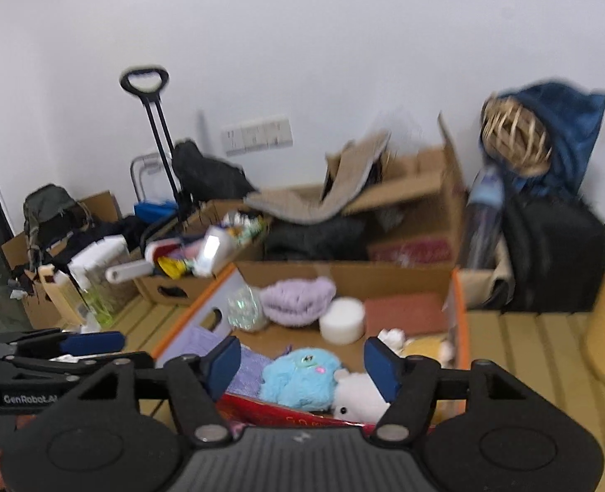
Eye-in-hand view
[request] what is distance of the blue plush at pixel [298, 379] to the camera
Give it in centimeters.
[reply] 27.9
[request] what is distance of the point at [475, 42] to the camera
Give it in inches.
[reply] 23.6
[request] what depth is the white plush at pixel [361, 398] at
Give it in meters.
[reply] 0.241
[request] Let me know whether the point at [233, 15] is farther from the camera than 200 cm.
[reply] no
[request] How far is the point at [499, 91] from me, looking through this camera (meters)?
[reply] 0.642
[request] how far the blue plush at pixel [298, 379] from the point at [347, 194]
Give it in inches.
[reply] 13.6
